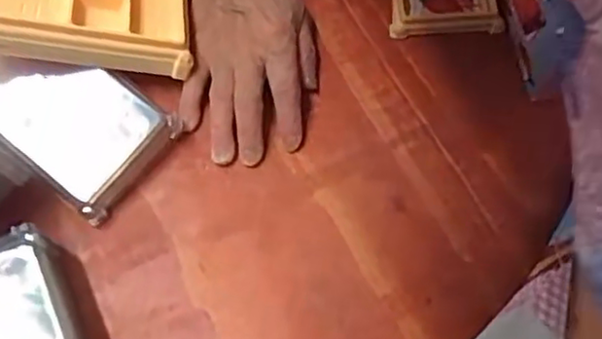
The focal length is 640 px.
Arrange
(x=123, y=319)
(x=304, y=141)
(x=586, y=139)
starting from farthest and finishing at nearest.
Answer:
1. (x=304, y=141)
2. (x=123, y=319)
3. (x=586, y=139)

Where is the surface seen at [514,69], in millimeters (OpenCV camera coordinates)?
(152, -71, 451)

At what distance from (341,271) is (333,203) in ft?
0.14

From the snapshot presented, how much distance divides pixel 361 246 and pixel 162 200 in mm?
128

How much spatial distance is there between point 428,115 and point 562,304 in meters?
0.15

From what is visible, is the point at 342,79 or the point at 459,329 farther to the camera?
the point at 342,79

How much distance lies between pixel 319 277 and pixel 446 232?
8.5 centimetres

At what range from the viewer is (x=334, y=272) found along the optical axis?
395 millimetres

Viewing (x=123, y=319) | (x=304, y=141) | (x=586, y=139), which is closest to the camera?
(x=586, y=139)

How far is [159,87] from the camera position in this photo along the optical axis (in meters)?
0.42

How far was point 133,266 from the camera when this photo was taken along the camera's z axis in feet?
1.28

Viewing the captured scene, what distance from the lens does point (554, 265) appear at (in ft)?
1.15

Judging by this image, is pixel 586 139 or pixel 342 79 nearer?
pixel 586 139

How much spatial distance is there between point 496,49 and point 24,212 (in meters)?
0.33

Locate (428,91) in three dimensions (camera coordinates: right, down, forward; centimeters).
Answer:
(8.8, -5.4, 44.0)

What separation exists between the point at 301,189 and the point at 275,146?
3.3cm

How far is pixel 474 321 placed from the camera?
386mm

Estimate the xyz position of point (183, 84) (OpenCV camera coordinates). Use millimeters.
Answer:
(-77, -56, 417)

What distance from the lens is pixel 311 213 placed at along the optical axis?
408mm

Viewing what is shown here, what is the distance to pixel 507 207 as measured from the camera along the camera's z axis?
40.9 cm

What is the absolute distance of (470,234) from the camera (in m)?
0.41

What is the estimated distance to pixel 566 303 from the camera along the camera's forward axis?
0.34 meters
